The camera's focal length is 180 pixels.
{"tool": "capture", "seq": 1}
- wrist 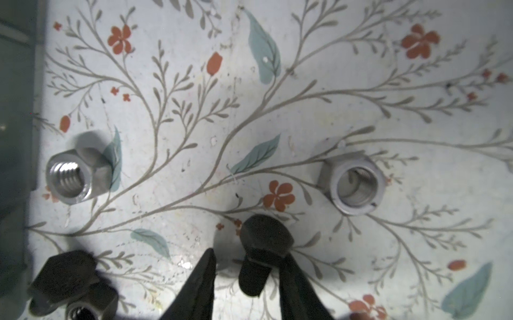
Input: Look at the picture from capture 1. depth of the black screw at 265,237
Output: Approx. 8.0 cm
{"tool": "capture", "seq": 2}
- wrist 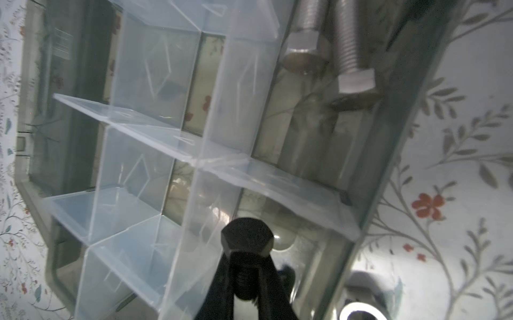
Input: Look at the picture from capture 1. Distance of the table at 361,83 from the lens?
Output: Approx. 8.3 cm
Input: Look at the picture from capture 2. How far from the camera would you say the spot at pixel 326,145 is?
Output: Approx. 10.8 cm
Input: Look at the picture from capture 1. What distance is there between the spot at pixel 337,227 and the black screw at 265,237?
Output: Approx. 4.0 cm
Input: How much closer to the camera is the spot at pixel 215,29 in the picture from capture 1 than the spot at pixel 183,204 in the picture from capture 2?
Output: 6.8 cm
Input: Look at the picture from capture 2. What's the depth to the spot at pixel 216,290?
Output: Approx. 6.5 cm
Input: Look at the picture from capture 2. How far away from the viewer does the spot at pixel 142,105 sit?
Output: Approx. 11.0 cm
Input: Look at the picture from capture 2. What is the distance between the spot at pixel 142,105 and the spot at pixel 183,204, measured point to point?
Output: Approx. 8.0 cm
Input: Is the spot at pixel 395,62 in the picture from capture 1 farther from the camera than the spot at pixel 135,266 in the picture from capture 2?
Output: Nope
